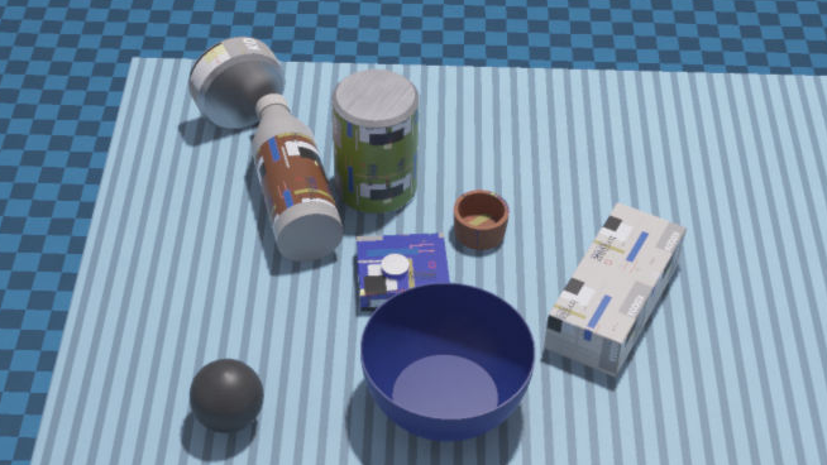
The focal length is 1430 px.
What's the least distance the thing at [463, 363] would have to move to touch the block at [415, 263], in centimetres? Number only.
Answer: 3
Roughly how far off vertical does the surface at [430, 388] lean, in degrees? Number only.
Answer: 90
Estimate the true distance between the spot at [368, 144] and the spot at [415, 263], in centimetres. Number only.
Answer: 11
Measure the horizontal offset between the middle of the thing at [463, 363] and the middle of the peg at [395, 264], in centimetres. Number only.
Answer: 12
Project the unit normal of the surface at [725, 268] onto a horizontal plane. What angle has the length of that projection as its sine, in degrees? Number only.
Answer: 0
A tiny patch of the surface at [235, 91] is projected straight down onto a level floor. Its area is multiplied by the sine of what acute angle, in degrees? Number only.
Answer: 0
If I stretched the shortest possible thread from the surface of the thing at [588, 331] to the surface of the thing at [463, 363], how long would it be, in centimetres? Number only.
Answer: 3
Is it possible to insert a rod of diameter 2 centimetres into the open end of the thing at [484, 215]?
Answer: yes
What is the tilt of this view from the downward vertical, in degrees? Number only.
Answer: 44
